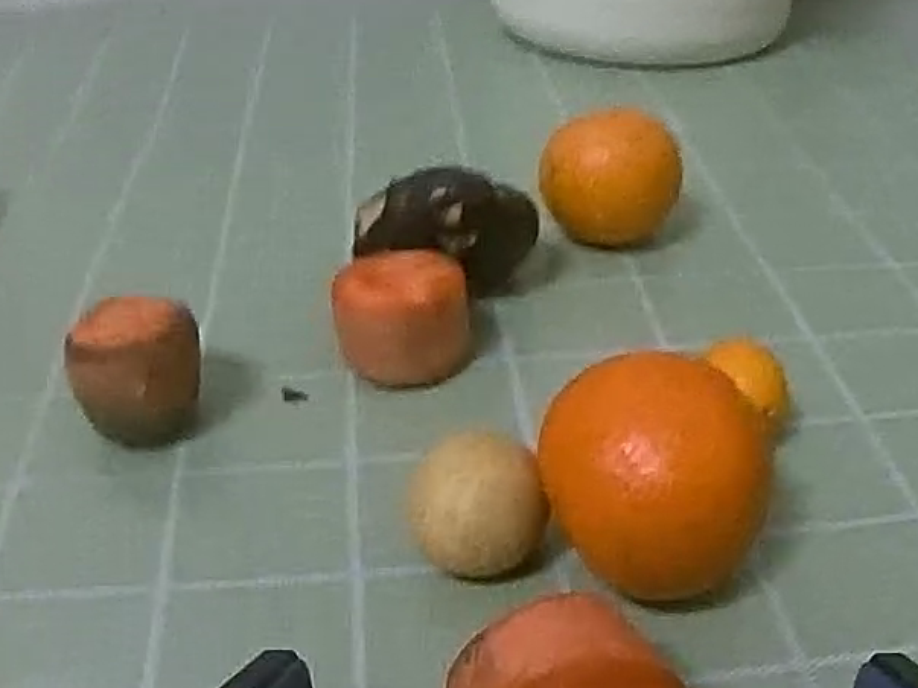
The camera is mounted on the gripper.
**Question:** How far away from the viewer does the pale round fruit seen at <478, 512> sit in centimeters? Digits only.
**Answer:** 18.8

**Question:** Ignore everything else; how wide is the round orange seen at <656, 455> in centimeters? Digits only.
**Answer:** 3.7

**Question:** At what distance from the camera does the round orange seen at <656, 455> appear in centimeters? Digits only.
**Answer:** 17.6

